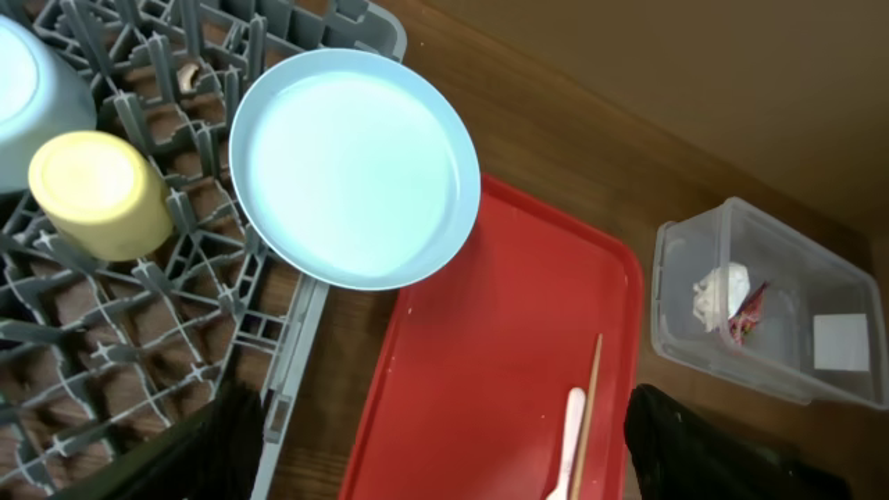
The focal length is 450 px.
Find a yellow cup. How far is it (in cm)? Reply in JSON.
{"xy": [96, 195], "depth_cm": 25.9}
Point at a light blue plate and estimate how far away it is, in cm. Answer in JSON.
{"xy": [353, 165], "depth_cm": 34.3}
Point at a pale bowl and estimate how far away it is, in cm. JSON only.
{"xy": [28, 96], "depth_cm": 27.1}
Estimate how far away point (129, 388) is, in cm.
33.4
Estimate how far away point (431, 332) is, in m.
0.44
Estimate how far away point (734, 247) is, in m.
0.62
